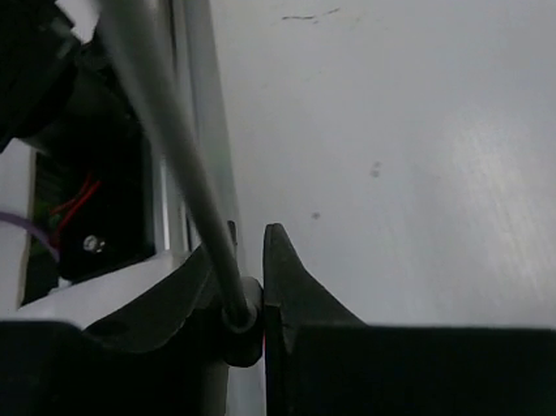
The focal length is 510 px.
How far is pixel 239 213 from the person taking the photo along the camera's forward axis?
29.8cm

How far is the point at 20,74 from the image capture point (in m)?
0.26

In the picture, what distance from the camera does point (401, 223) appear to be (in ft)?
0.84

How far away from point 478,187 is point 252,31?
7.38 inches

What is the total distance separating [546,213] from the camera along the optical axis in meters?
0.23

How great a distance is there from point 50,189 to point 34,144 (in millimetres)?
74

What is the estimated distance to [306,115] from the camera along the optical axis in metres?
0.30

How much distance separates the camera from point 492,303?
226mm

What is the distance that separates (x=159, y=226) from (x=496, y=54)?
213mm

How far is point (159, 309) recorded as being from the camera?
85mm

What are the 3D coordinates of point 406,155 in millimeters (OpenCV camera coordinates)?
(67, -27, 266)

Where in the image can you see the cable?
(148, 95)

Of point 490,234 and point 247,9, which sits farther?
point 247,9

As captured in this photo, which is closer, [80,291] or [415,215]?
[415,215]

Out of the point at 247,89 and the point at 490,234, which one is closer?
the point at 490,234

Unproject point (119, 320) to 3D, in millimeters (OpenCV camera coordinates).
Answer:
(-24, 17, 80)

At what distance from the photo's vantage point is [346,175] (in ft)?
0.91

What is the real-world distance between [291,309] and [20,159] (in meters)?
0.38
